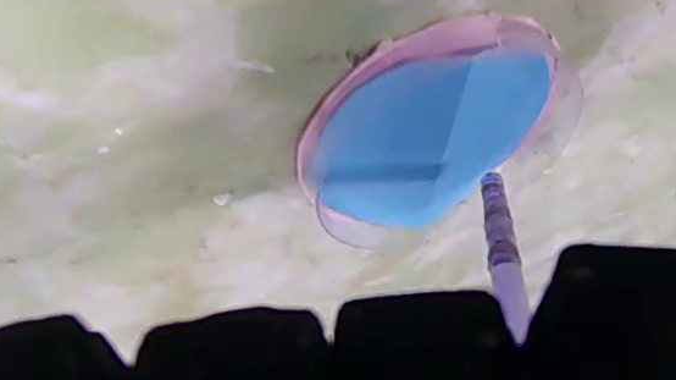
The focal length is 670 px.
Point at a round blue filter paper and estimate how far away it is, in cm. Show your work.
Position in the image: (431, 125)
Opposite edges: (327, 206), (533, 52)
Span in the image = √((533 - 327)² + (206 - 52)²) = 257 px
Real span ≈ 7.9 cm
Distance = focal length · real span / span in the image = 670 · 7.9 / 257 = 20.6 cm
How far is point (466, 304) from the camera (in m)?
0.071
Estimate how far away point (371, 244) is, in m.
0.248
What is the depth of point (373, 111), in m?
0.183
